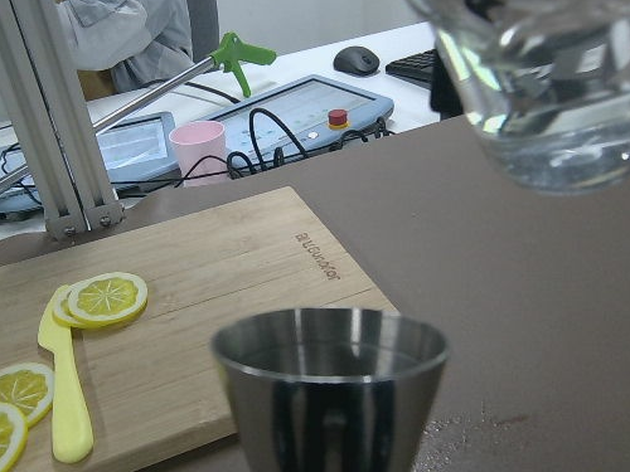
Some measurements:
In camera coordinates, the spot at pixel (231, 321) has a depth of 41 cm.
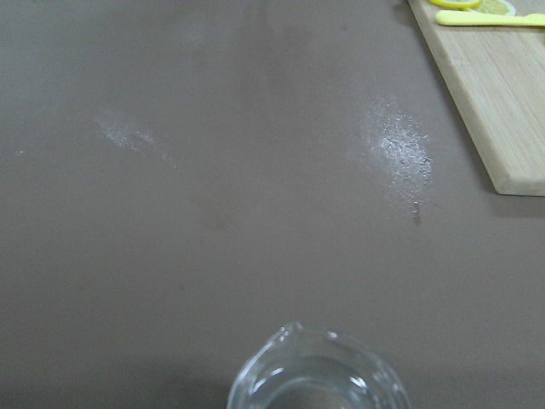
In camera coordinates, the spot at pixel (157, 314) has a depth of 21 cm.
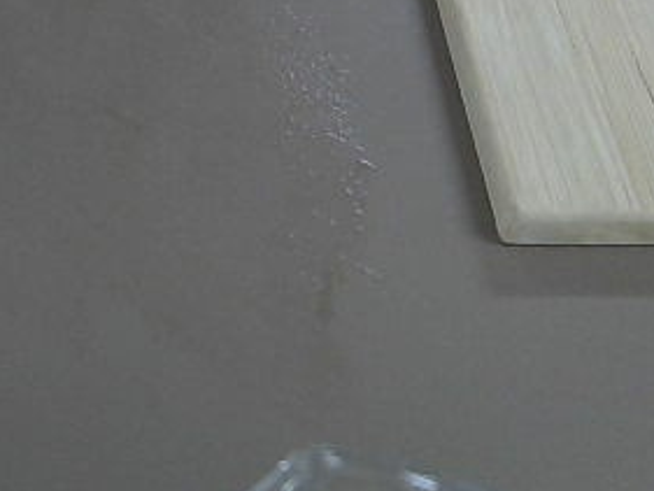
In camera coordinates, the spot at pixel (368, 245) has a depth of 35 cm.
